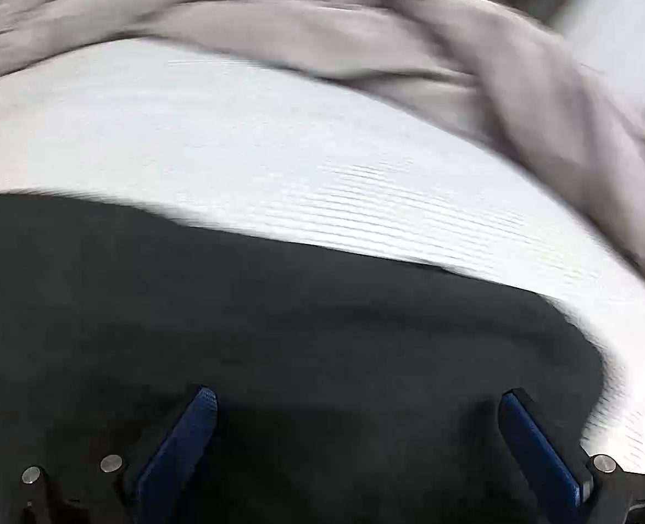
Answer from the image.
Q: Camera distance of pixel (569, 79)?
a. 8.2 inches b. 11.8 inches
A: b.
Q: depth check: pixel (276, 445) vs pixel (361, 145), which is farther
a. pixel (361, 145) b. pixel (276, 445)
A: a.
Q: checking depth order, pixel (296, 425) or pixel (193, 113) nearer the camera?
a. pixel (193, 113) b. pixel (296, 425)
A: b.
Q: Please report the distance between the lens and pixel (321, 345).
a. 5.8 inches b. 8.8 inches c. 3.9 inches
A: a.
Q: Depth of pixel (508, 56) from the viewer?
a. 6.1 inches b. 13.1 inches
A: b.
